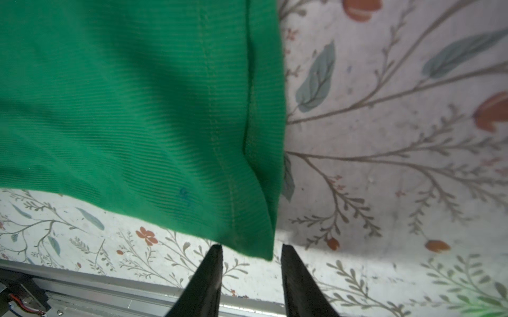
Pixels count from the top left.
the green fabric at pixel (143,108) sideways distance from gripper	left by 4.5 cm
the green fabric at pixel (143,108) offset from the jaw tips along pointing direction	1.4 cm
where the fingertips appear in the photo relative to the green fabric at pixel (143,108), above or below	below
